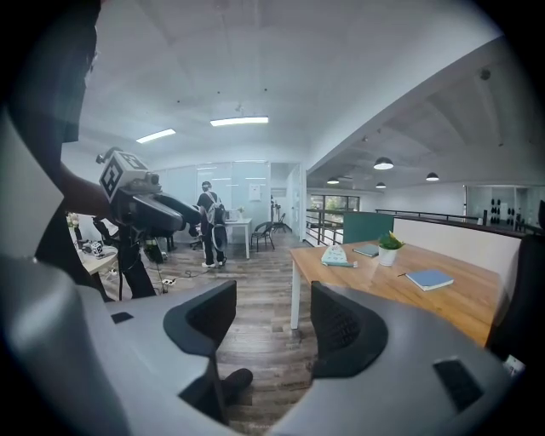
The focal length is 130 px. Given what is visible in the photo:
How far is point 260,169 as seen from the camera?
344.8 cm

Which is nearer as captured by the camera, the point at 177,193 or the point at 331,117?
the point at 331,117

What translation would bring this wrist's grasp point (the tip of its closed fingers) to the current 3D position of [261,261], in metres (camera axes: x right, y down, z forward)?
(-0.228, 0.757, 2.343)

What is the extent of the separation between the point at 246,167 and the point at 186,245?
2.823 meters

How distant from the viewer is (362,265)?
0.580m

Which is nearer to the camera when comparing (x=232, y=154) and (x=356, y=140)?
(x=356, y=140)

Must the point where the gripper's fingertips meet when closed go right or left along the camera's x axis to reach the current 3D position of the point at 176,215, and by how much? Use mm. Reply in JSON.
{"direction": "left", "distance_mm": 140}

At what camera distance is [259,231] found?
3370 mm

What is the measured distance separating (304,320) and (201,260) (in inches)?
88.13

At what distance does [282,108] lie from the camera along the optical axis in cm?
242.2

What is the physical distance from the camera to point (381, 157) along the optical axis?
8.043 feet

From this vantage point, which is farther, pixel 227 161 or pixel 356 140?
pixel 227 161

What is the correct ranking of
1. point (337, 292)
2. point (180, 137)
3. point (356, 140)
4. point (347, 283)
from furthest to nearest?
point (180, 137) > point (356, 140) > point (347, 283) > point (337, 292)

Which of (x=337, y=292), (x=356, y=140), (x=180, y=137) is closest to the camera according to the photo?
(x=337, y=292)

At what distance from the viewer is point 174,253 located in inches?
104.04

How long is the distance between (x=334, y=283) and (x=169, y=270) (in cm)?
261.8

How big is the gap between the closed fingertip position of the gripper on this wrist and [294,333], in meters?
1.212

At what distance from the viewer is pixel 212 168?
3.365m

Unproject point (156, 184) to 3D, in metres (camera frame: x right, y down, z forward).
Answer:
(-0.231, -0.070, 0.196)

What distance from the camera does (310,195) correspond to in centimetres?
468.9

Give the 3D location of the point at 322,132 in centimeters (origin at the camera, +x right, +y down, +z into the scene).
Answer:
(108.5, -196.0, 245.6)

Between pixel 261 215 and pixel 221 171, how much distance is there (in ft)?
5.637

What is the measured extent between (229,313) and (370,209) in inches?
244.20

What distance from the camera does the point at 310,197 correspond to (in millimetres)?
4698

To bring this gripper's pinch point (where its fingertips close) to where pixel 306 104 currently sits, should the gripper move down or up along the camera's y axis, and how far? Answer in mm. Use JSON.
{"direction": "up", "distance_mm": 2623}

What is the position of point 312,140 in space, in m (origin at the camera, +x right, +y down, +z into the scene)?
(1.037, -2.096, 3.022)

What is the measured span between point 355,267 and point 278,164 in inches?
138.78
